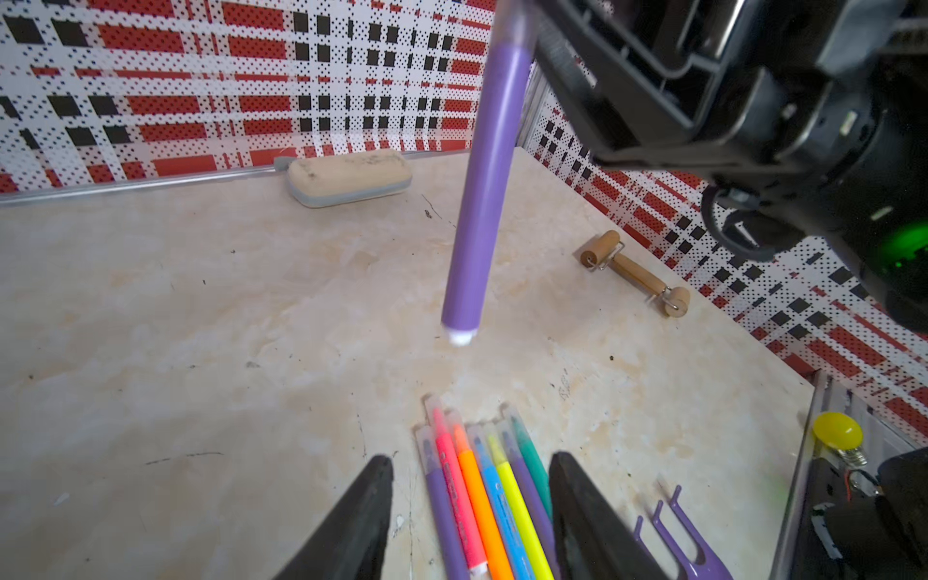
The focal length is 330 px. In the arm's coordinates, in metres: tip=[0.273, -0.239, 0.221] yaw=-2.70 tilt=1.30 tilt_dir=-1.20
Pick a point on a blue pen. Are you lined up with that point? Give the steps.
Blue pen: at (517, 546)
Spot straight below the gripper: below the image
Gap right in the image ≈ 0.087 m
Gap up in the image ≈ 0.021 m
Image right, in the arm's axes = (cos(yaw), sin(yaw)) = (cos(-2.70), sin(-2.70)) = (-0.904, -0.427)
Image up, in the arm's axes = (-sin(yaw), cos(yaw)) = (0.427, -0.904)
Move = gap right × image right + gap up × image up = 0.087 × (-0.904, -0.427) + 0.021 × (0.427, -0.904) = (-0.070, -0.056) m
Goal = tip + move = (0.273, -0.239) + (-0.070, -0.056) = (0.203, -0.295) m
Distance to move = √((-0.070)² + (-0.056)²) = 0.090 m
Lined up (within 0.02 m)? 0.090 ≥ 0.02, so no
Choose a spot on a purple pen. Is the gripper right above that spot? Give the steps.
Purple pen: at (514, 21)
Spot straight below the gripper: below the image
Gap right in the image ≈ -0.007 m
Gap up in the image ≈ 0.094 m
Image right, in the arm's axes = (cos(yaw), sin(yaw)) = (cos(-2.70), sin(-2.70)) = (-0.904, -0.427)
Image up, in the arm's axes = (-sin(yaw), cos(yaw)) = (0.427, -0.904)
Move = gap right × image right + gap up × image up = -0.007 × (-0.904, -0.427) + 0.094 × (0.427, -0.904) = (0.046, -0.082) m
Goal = tip + move = (0.273, -0.239) + (0.046, -0.082) = (0.319, -0.321) m
Distance to move = √(0.046² + (-0.082)²) = 0.094 m
Lined up (within 0.02 m)? 0.094 ≥ 0.02, so no
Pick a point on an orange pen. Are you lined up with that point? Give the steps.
Orange pen: at (471, 470)
Spot straight below the gripper: below the image
Gap right in the image ≈ 0.050 m
Gap up in the image ≈ 0.070 m
Image right, in the arm's axes = (cos(yaw), sin(yaw)) = (cos(-2.70), sin(-2.70)) = (-0.904, -0.427)
Image up, in the arm's axes = (-sin(yaw), cos(yaw)) = (0.427, -0.904)
Move = gap right × image right + gap up × image up = 0.050 × (-0.904, -0.427) + 0.070 × (0.427, -0.904) = (-0.015, -0.085) m
Goal = tip + move = (0.273, -0.239) + (-0.015, -0.085) = (0.258, -0.324) m
Distance to move = √((-0.015)² + (-0.085)²) = 0.086 m
Lined up (within 0.02 m)? 0.086 ≥ 0.02, so no
